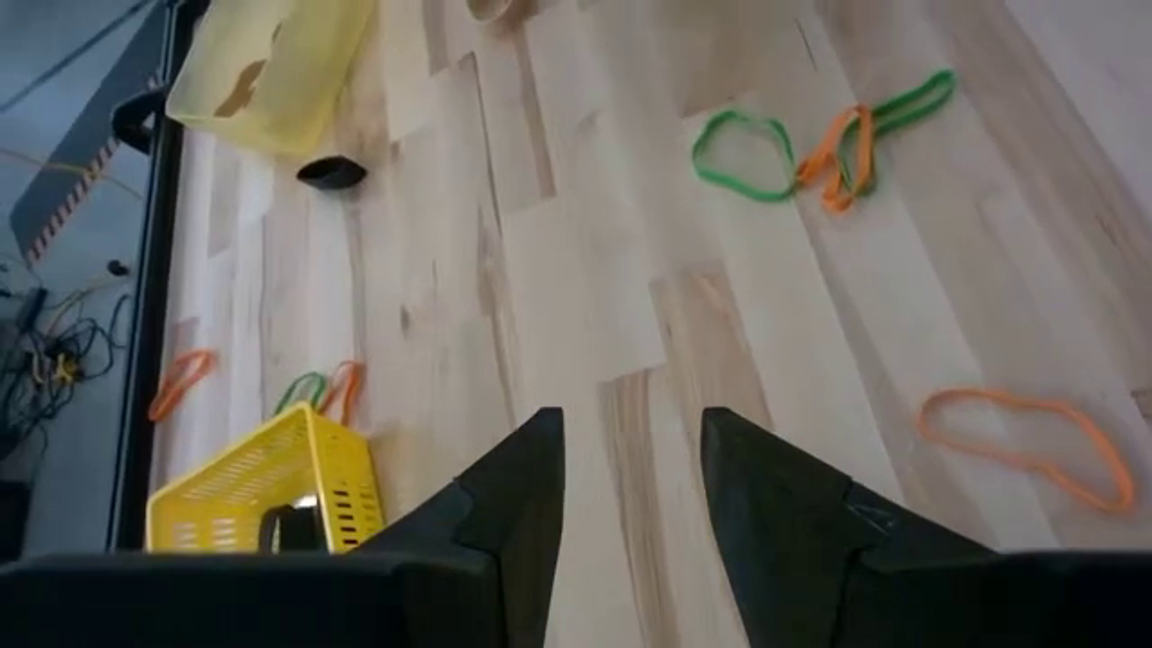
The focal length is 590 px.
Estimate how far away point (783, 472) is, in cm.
7.8
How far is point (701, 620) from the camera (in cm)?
27.1
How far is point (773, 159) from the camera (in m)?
0.316
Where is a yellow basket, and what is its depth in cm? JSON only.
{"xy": [294, 441], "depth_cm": 36.5}
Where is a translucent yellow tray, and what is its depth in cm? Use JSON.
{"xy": [258, 87], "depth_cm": 45.3}
